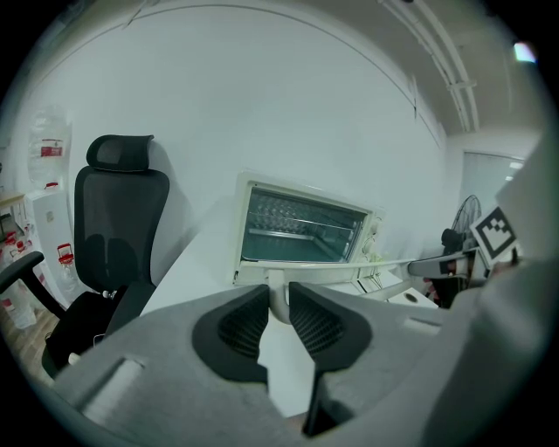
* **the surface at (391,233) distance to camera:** 92.6cm
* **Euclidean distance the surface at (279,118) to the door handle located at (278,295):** 65.4cm
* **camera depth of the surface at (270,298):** 10.4cm
